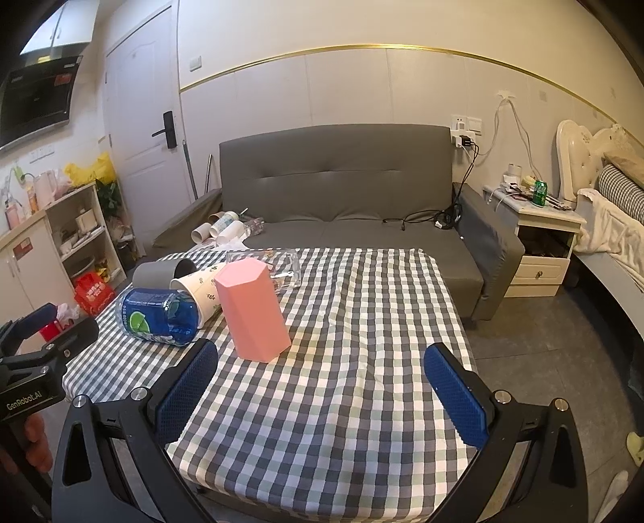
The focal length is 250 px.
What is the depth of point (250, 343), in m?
0.238
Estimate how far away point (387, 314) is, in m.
0.299
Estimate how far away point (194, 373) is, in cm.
7.9
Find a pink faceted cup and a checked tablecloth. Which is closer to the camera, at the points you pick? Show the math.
Pink faceted cup: pixel (254, 310), depth ≈ 22.5 cm
Checked tablecloth: pixel (342, 402), depth ≈ 19.6 cm
Comparison: 19.6 < 22.5
Closer to the camera: checked tablecloth
